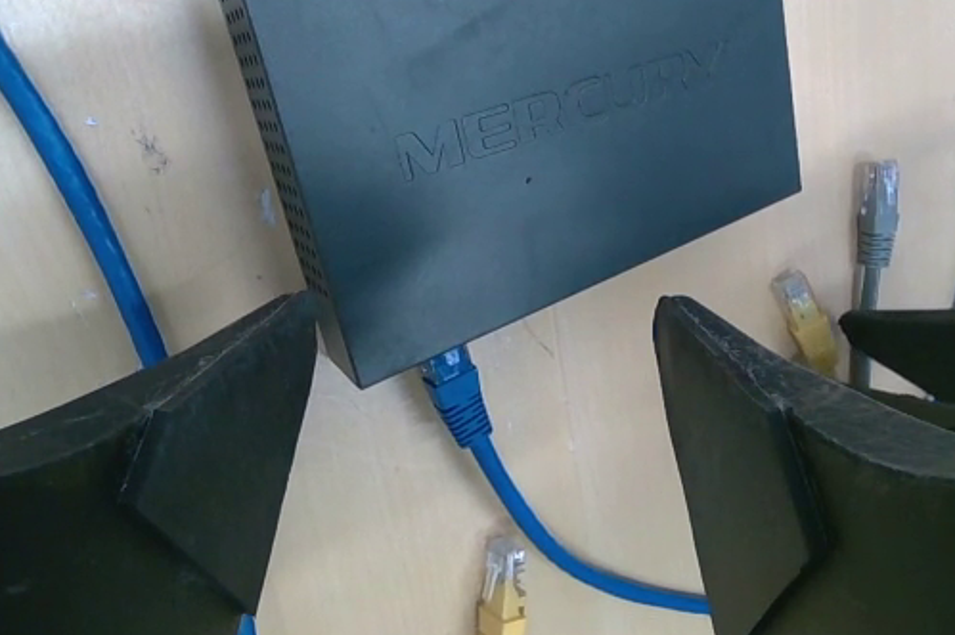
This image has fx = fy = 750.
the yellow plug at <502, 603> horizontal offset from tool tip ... 0.2 cm to the right
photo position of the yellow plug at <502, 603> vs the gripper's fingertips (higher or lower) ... lower
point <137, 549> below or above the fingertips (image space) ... below
